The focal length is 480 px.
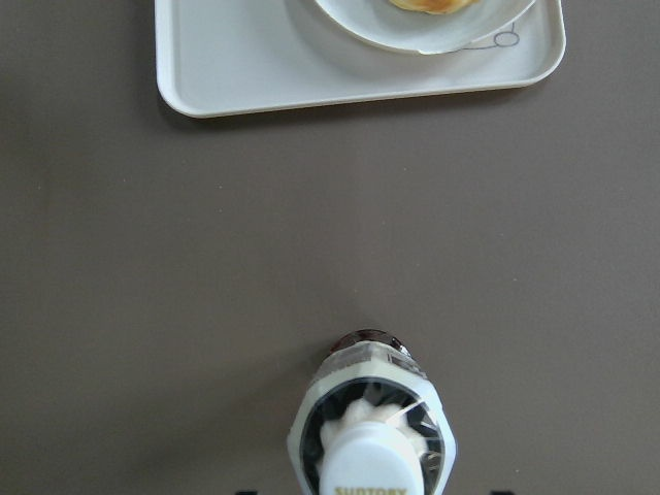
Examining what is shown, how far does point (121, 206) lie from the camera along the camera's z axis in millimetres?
372

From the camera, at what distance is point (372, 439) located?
15.2 centimetres

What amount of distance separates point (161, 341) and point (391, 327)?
0.172 meters

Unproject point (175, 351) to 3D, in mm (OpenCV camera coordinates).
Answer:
(-116, 79, 357)

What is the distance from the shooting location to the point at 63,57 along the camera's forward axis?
389mm

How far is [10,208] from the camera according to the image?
1.240 feet

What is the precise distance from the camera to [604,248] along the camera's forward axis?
1.125 ft

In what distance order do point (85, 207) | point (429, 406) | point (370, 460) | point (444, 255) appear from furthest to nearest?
1. point (85, 207)
2. point (444, 255)
3. point (429, 406)
4. point (370, 460)

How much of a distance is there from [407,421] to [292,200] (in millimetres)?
223

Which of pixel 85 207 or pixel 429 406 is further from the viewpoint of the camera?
pixel 85 207

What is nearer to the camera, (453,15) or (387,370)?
(387,370)

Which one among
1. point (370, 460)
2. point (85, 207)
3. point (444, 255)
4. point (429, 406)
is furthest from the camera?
point (85, 207)

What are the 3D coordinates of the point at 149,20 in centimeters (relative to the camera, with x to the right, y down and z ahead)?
(-14.8, -18.4, 38.7)

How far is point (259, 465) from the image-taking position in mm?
344

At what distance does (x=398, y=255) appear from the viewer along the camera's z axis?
353 mm

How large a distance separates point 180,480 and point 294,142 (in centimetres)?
26.4

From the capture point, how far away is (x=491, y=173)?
35.4 centimetres

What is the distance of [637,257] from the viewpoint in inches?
13.41

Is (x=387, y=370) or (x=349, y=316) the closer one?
(x=387, y=370)

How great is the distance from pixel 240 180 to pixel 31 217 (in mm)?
170

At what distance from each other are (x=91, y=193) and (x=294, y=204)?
161 millimetres

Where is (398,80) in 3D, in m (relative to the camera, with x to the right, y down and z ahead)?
(0.051, -0.126, 0.364)

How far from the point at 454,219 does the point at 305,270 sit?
11.7 cm
